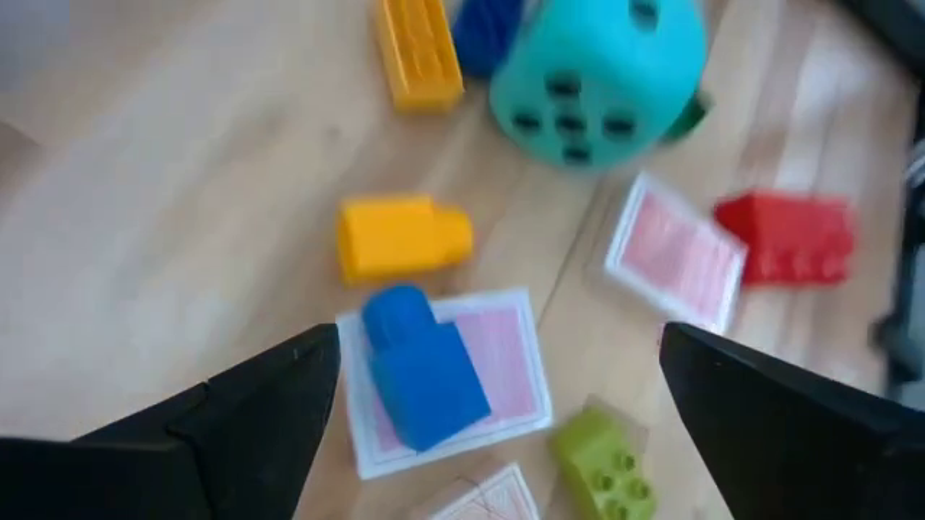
> The blue brick near (x=431, y=395) is where the cyan die near (x=596, y=80) has to end up. Which way does it move, left or right?
Left.
> Compared with the blue brick near (x=431, y=395), is the cyan die near (x=596, y=80) down or up in the picture?
Up.
> For grasp planning: is the width of the blue brick near (x=431, y=395) less than 2 cm? Answer yes or no.
No.
